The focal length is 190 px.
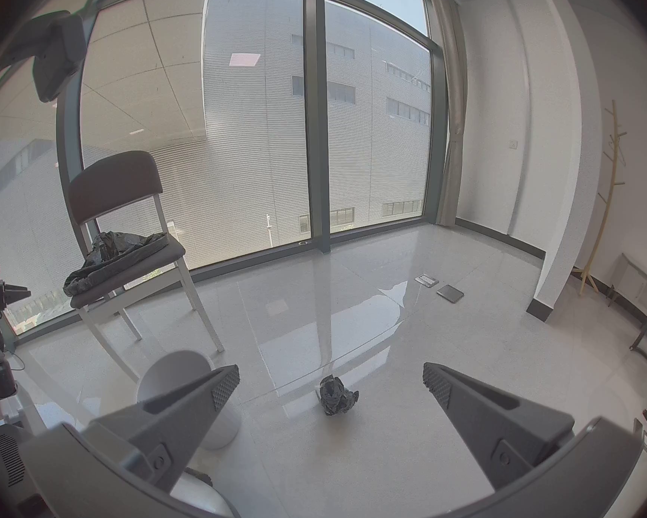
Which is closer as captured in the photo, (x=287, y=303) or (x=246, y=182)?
(x=287, y=303)

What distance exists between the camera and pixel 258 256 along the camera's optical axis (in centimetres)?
130.6

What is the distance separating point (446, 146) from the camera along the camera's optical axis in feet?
5.718

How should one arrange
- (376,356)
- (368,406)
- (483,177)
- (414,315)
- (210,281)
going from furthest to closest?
(483,177)
(210,281)
(414,315)
(376,356)
(368,406)

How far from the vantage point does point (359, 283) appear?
42.90 inches

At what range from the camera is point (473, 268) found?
47.05 inches

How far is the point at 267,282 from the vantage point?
1.136 meters

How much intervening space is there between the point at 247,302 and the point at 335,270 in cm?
56.7

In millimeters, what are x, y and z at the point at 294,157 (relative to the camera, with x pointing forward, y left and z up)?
(1254, 200, 696)

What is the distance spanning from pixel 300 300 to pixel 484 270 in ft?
4.360

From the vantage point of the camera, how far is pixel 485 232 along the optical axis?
1823 mm

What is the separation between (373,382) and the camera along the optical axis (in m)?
0.563

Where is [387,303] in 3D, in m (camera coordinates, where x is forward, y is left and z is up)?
(0.930, -0.321, -0.220)

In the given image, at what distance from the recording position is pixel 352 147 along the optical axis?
4.664 ft

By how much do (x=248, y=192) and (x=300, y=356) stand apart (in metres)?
1.033

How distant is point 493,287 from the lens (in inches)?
38.73

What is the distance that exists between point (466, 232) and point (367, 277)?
64.40 inches

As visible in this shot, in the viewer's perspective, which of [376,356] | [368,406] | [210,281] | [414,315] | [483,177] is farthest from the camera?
[483,177]

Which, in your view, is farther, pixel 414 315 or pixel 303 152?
pixel 303 152

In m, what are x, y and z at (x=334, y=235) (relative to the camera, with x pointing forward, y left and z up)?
(1.588, -0.089, 0.193)

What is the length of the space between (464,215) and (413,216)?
67.2 cm

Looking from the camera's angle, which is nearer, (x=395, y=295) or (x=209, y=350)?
(x=209, y=350)

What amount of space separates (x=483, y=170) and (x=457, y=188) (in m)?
0.389
